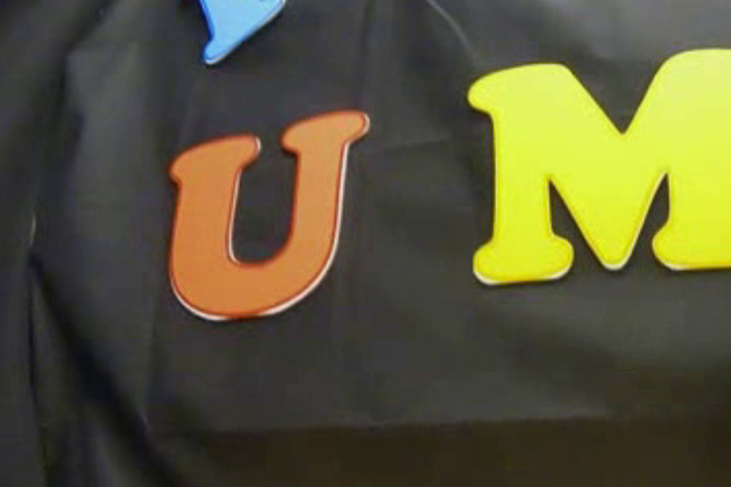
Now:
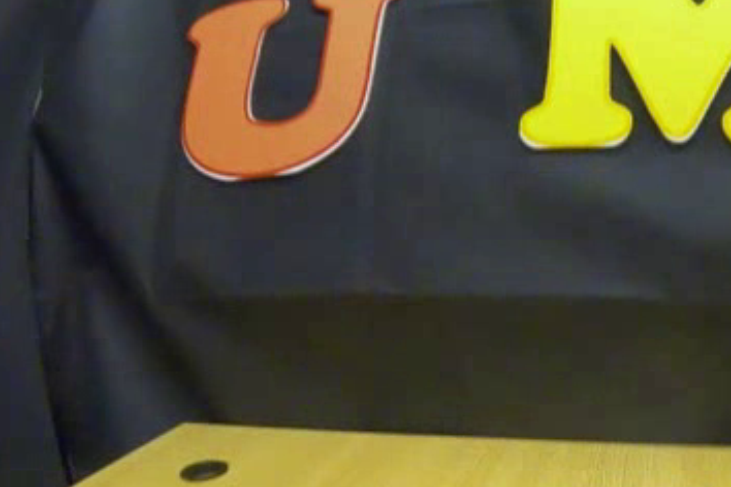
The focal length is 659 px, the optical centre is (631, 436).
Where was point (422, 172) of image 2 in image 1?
[387, 310]
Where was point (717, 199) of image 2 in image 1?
[654, 317]
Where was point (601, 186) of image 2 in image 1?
[550, 315]
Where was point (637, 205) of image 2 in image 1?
[582, 330]
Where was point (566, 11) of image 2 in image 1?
[507, 149]
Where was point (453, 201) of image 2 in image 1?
[417, 335]
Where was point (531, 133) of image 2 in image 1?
[484, 269]
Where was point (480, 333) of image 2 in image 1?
[450, 456]
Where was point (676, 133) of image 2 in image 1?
[612, 260]
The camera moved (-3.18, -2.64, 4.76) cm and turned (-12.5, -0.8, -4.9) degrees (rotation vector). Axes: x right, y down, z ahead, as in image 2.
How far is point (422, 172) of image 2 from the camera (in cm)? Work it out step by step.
Same point in image 1: (387, 310)
Lens distortion: too large to triangulate
Depth by eye ≈ 60.0 cm
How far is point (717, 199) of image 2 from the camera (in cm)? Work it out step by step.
Same point in image 1: (654, 317)
Lens distortion: too large to triangulate
Depth by eye ≈ 60.3 cm
